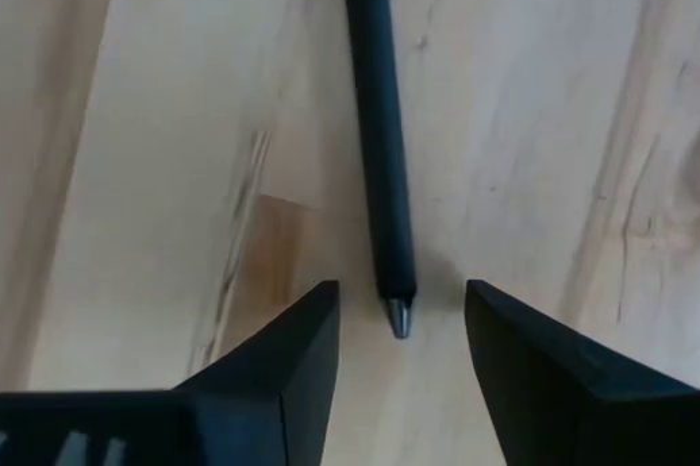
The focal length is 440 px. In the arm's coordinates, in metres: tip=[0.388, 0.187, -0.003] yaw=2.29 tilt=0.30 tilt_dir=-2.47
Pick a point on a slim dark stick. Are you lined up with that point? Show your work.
Slim dark stick: pixel (368, 8)
Going straight down, the gripper lands at: (408, 299)
Error right in the image ≈ -0.011 m
Error up in the image ≈ 0.068 m
Image right, in the arm's axes = (cos(yaw), sin(yaw)) = (cos(2.29), sin(2.29)) = (-0.659, 0.752)
Image up, in the arm's axes = (-sin(yaw), cos(yaw)) = (-0.752, -0.659)
Move = error right * image right + error up * image up = -0.011 * (-0.659, 0.752) + 0.068 * (-0.752, -0.659) = (-0.044, -0.053) m
Target = tip + move = (0.388, 0.187) + (-0.044, -0.053) = (0.344, 0.134) m
Length of the move = sqrt((-0.044)^2 + (-0.053)^2) = 0.069 m
Lined up (within 0.02 m)? 0.069 >= 0.02, so no
